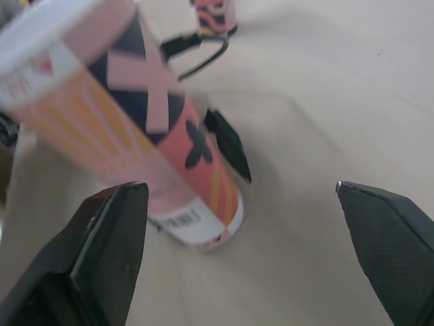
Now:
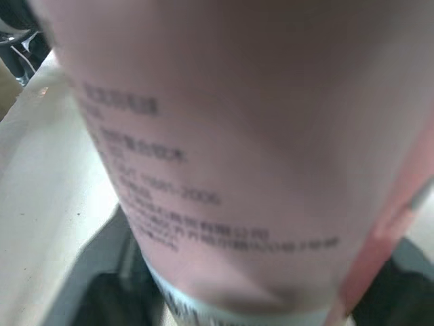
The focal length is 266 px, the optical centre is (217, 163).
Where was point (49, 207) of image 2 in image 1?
[79, 181]
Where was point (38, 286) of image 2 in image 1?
hidden
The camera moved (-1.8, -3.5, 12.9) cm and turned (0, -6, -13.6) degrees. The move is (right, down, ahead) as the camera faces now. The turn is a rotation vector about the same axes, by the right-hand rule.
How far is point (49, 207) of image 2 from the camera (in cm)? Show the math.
Match in image 1: (79, 181)
Lens distortion: small
With the camera's turn undone = (79, 181) rotated by (0, 6, 13.6) degrees = (112, 152)
Disparity in x = 112 - 49 = 63 px
Pixels from centre = 112 - 217 = -105 px
Depth = (focal length * move right - pixels from centre * move ahead) / disparity = (266 * (-1.8) - (-105) * 12.9) / 63 = (-478.8 - (-1354.5)) / 63 = 875.7 / 63 = 13.9 cm
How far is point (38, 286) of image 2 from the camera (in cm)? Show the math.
Match in image 1: hidden, so can't triangulate
Depth by eye: about 11.0 cm
